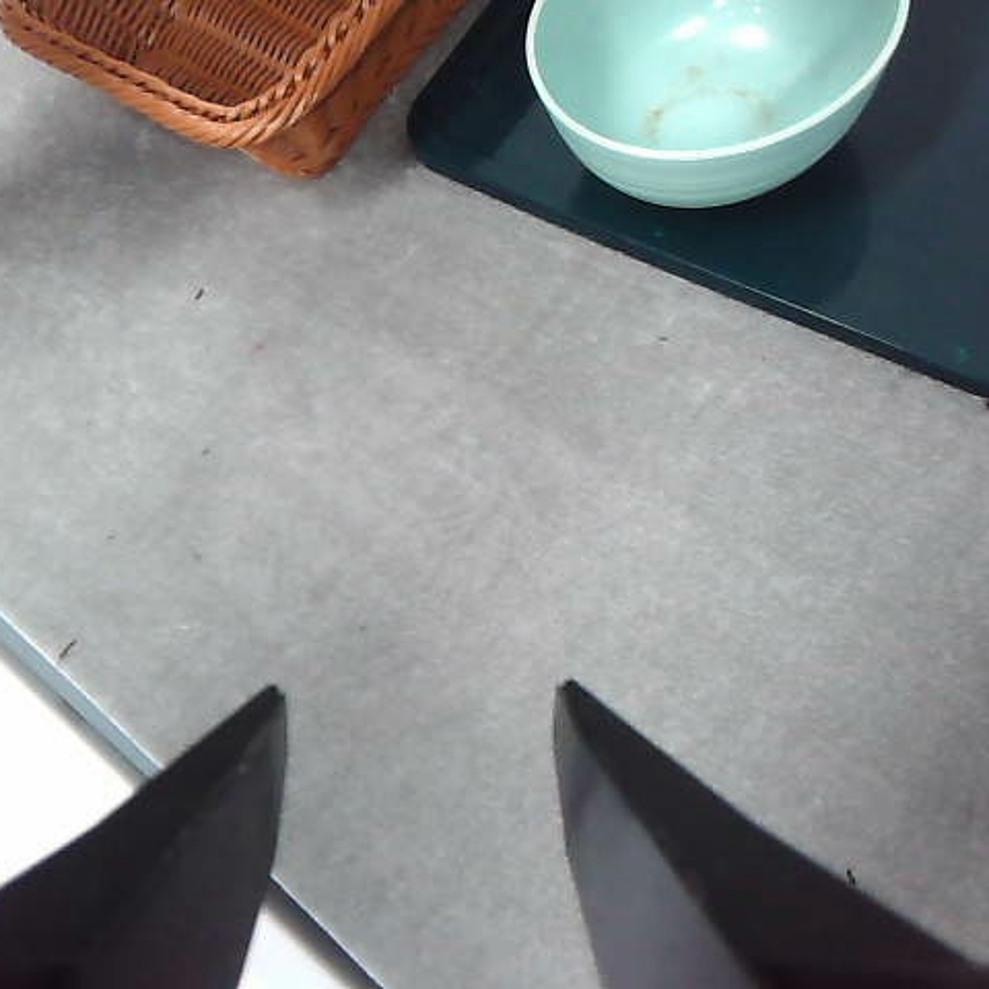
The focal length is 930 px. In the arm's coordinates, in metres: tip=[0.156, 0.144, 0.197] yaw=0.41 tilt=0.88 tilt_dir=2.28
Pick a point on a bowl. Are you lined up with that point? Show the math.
Bowl: pixel (709, 93)
Going straight down, the gripper lands at: (612, 847)
Error right in the image ≈ 0.061 m
Error up in the image ≈ 0.271 m
Image right, in the arm's axes = (cos(yaw), sin(yaw)) = (cos(0.41), sin(0.41)) = (0.917, 0.399)
Image up, in the arm's axes = (-sin(yaw), cos(yaw)) = (-0.399, 0.917)
Move = error right × image right + error up × image up = 0.061 × (0.917, 0.399) + 0.271 × (-0.399, 0.917) = (-0.052, 0.273) m
New position = tip + move = (0.156, 0.144) + (-0.052, 0.273) = (0.104, 0.417) m
Distance to move = √((-0.052)² + 0.273²) = 0.278 m
Lined up (within 0.02 m)? 0.278 ≥ 0.02, so no
